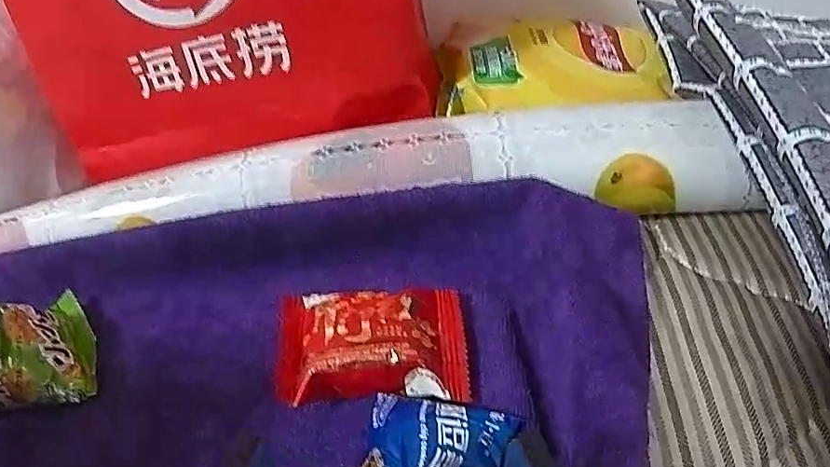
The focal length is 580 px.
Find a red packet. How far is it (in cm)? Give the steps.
Pixel: (372, 343)
Edges: (279, 350), (467, 345)
Span in the image = sqrt((467 - 279)^2 + (350 - 345)^2) = 188 px
True span: about 7.0 cm
Distance = focal length * true span / span in the image = 580 * 7.0 / 188 = 21.6 cm
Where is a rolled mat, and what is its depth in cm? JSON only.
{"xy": [400, 157], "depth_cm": 25.2}
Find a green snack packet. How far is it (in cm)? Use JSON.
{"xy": [22, 352], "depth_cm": 21.7}
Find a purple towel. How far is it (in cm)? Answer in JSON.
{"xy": [176, 362], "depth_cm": 23.7}
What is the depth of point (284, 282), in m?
0.26
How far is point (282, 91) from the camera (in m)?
0.28
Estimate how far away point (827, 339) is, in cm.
17.1
